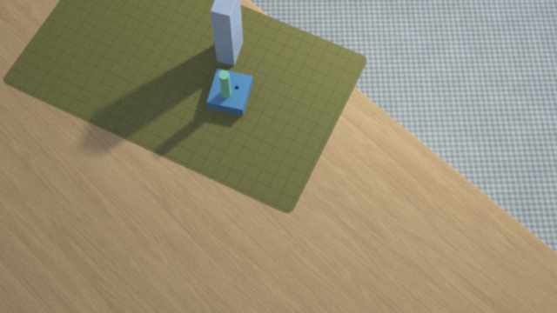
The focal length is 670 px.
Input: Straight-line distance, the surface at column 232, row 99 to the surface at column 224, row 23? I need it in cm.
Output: 13.6
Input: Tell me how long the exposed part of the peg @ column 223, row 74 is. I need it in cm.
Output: 6.6
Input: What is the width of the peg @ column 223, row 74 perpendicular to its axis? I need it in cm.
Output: 1.7
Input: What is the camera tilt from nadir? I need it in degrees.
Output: 23
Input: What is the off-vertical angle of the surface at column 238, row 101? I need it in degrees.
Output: 90
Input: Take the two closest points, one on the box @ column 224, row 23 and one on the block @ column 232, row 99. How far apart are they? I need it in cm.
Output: 2.4
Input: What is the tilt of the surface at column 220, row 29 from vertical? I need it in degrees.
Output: 0
